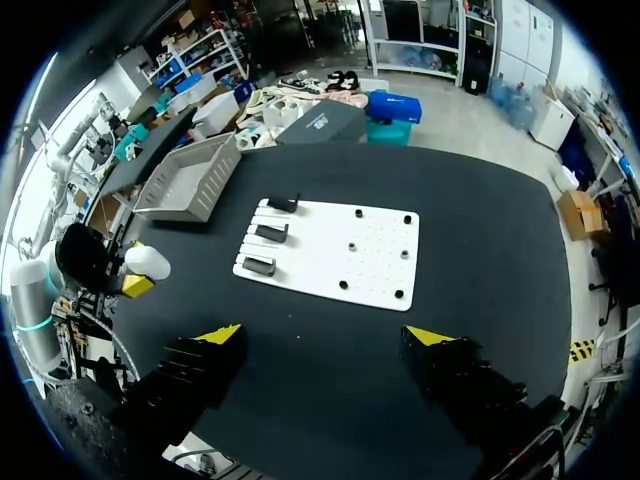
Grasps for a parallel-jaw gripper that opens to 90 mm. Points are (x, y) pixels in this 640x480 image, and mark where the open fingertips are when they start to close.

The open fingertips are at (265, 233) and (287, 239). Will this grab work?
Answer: No

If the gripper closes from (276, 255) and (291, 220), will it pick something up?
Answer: Yes

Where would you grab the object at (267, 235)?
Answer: [[272, 247], [280, 226]]

